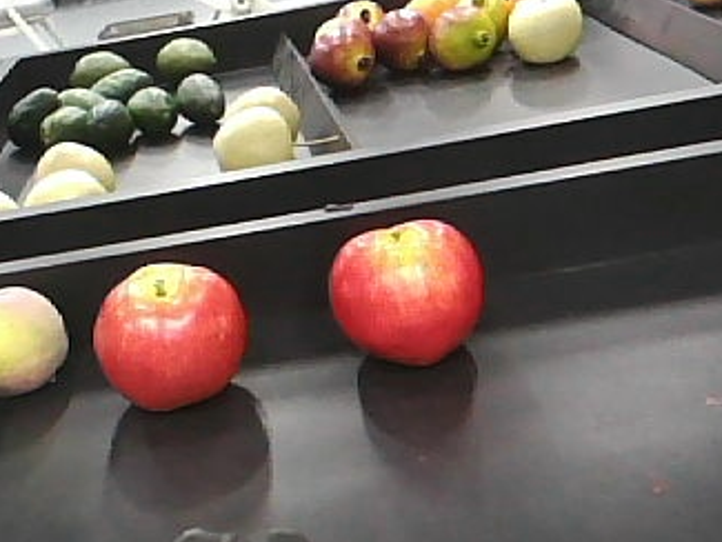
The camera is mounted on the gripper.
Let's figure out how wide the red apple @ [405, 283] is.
96 mm
